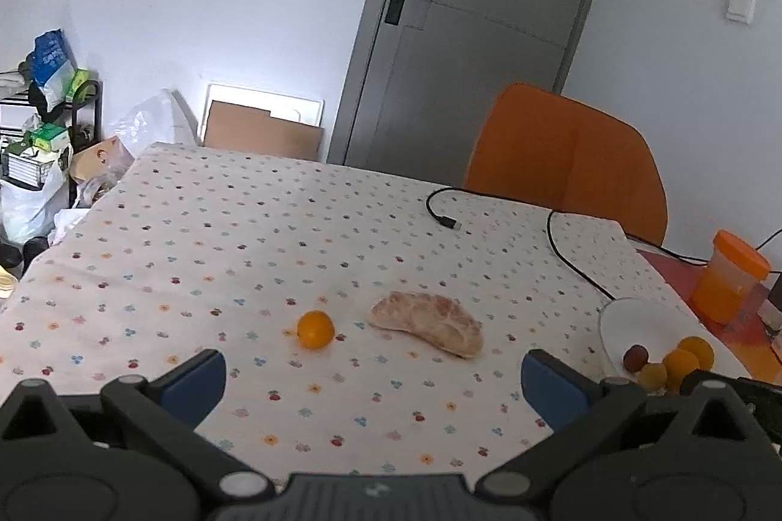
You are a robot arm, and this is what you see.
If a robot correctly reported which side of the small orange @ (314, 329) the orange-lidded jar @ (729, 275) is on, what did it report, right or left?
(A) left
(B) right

(B) right

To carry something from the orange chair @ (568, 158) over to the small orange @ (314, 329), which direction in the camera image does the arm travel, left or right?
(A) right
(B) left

(B) left

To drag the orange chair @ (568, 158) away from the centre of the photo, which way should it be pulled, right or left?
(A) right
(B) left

(A) right

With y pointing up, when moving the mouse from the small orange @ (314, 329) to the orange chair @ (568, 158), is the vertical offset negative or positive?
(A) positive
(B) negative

(A) positive

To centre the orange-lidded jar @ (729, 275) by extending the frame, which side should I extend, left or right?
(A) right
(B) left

(A) right

